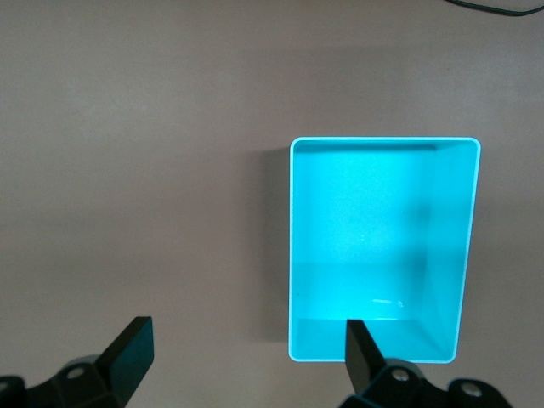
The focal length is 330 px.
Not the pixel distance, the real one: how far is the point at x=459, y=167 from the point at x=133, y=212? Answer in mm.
Approx. 499 millimeters.
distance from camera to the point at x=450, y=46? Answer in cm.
Approx. 47.9 centimeters.
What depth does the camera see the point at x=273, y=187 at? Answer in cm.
Approx. 52.6 centimeters.
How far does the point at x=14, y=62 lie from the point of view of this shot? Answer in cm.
Approx. 50.0 centimeters.
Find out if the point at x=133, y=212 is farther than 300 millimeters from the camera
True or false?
True.
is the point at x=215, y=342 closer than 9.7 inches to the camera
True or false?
False.
